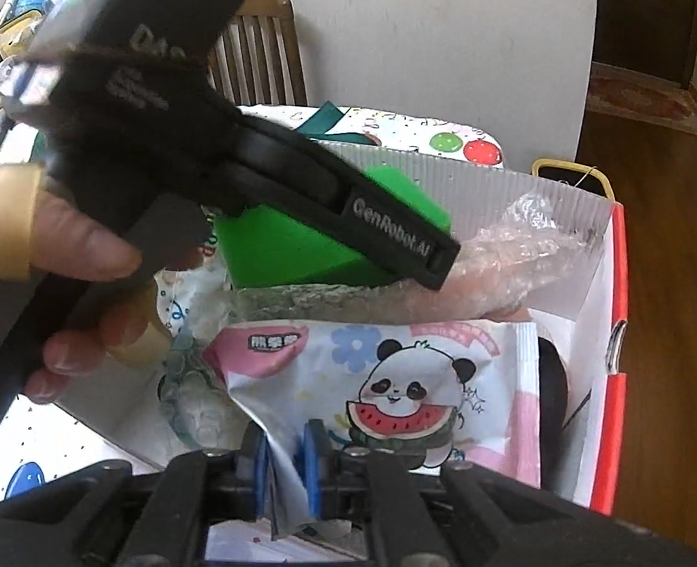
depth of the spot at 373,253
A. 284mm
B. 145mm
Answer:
B.
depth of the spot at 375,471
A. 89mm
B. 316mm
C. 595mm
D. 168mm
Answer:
A.
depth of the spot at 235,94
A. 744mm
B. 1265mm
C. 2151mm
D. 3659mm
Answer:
B.
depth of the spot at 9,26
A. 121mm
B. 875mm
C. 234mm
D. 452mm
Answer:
B.
